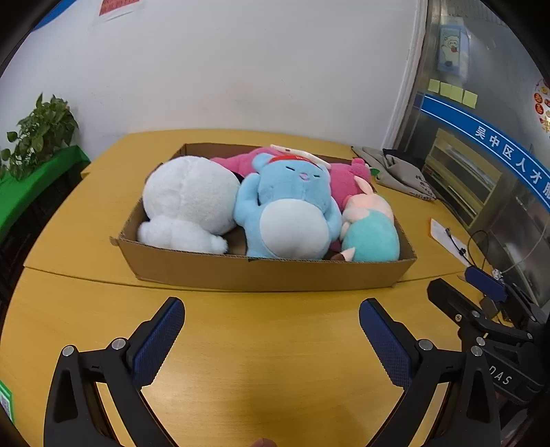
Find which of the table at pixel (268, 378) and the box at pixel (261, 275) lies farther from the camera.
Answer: box
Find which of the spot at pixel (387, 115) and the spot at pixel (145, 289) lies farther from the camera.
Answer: spot at pixel (387, 115)
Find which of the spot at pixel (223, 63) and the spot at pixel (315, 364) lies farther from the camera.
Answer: spot at pixel (223, 63)
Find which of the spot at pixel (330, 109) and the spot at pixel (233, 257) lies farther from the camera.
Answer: spot at pixel (330, 109)
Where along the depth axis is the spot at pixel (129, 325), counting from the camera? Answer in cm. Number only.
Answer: 22.0
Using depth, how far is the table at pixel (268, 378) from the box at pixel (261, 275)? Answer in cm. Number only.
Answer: 13.2
